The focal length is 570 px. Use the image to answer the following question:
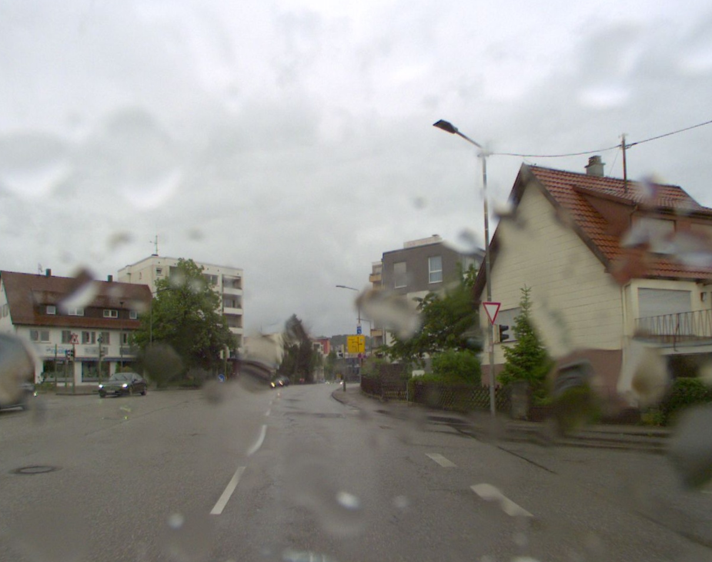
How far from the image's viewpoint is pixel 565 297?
20.9m

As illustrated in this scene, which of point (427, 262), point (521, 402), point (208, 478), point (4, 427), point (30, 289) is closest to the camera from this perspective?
point (208, 478)

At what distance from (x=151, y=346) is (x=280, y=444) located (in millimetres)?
40314

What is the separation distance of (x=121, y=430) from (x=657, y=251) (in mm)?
17949

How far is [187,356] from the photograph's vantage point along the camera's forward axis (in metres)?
58.8

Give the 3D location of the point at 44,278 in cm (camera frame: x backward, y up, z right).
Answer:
(-6341, 24, -3597)

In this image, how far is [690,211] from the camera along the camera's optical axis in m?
21.1

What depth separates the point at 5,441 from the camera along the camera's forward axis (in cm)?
1126

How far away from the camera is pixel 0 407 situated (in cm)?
1810

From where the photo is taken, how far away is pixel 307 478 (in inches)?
301

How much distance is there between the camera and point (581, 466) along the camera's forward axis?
852 centimetres

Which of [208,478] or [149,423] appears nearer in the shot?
[208,478]

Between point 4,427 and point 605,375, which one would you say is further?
point 605,375

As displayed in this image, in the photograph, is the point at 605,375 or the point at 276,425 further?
the point at 605,375

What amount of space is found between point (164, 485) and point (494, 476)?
446cm

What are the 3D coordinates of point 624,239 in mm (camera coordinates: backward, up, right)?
(-20275, 1244, 8877)

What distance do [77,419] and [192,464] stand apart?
956 centimetres

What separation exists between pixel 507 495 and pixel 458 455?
10.6 ft

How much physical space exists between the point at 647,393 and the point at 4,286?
208ft

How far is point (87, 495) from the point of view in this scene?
6267 mm

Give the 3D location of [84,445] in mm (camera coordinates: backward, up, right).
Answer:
(-10714, -3240, -5488)

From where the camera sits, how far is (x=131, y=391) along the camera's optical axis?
32470 mm

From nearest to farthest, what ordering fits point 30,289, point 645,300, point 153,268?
point 645,300 → point 30,289 → point 153,268
